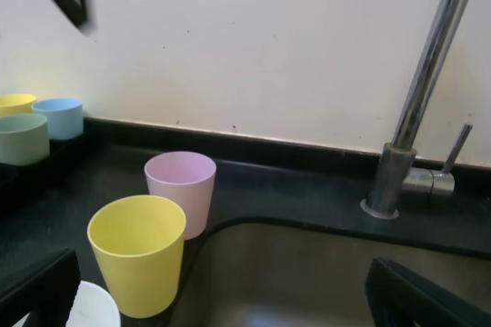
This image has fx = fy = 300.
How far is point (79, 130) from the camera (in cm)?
49.0
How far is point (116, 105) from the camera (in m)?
0.52
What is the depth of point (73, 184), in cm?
42.3
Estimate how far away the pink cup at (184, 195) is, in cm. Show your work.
Physical size ≈ 6.6 cm
Endpoints: (149, 190), (211, 199)
Size in the image = √((211 − 149)² + (199 − 190)²) = 63 px
Depth = focal length × physical size / size in the image = 300 × 6.6 / 63 = 31.4 cm
